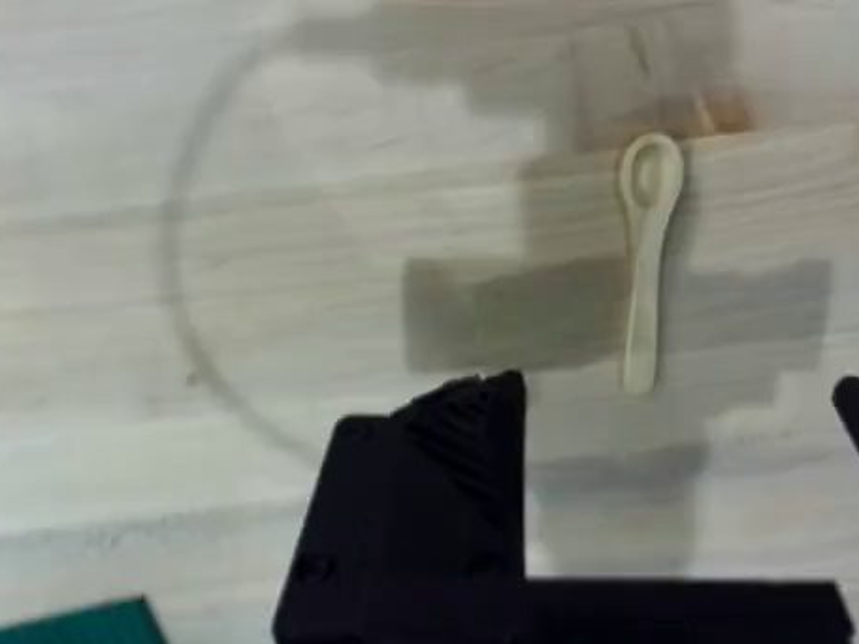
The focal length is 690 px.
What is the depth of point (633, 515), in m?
0.33
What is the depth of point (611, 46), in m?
0.27
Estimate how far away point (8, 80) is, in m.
0.26
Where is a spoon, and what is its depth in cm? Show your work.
Pixel: (647, 255)
Opposite edges: (651, 132), (651, 390)
Span in the image = 390 - 132 = 258 px
Physical span: about 11.2 cm
Distance = focal length * physical span / span in the image = 690 * 11.2 / 258 = 30.0 cm
